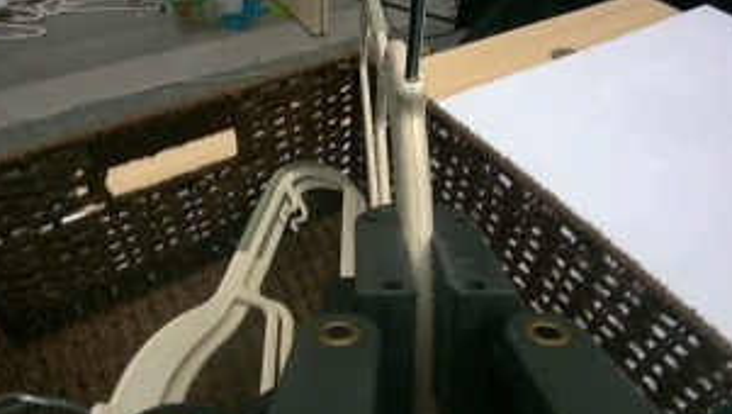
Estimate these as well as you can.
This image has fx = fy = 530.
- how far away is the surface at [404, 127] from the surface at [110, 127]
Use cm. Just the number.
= 22.6
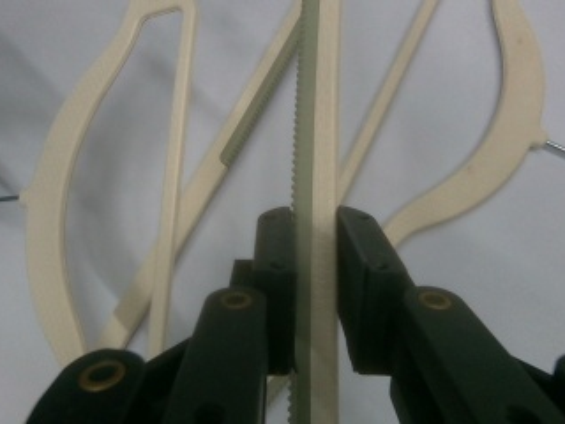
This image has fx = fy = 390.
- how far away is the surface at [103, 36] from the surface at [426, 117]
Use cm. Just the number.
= 16.7
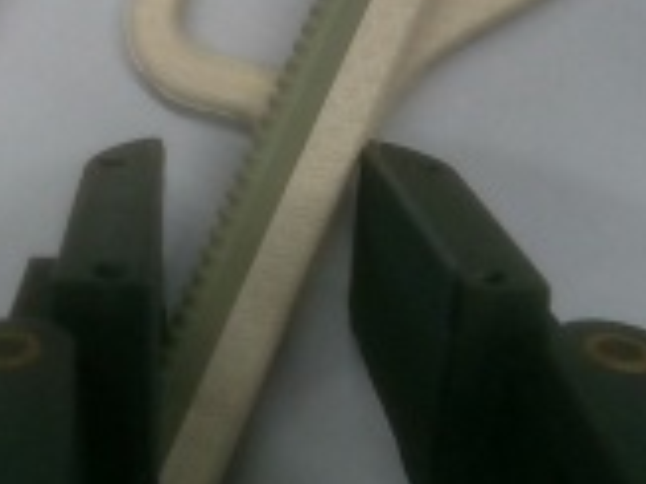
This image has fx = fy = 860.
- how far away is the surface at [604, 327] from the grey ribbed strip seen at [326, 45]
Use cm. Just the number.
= 5.3
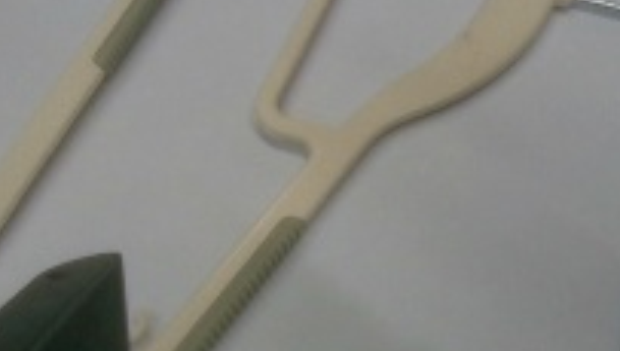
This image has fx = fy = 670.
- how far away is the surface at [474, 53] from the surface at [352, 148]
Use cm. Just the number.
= 4.9
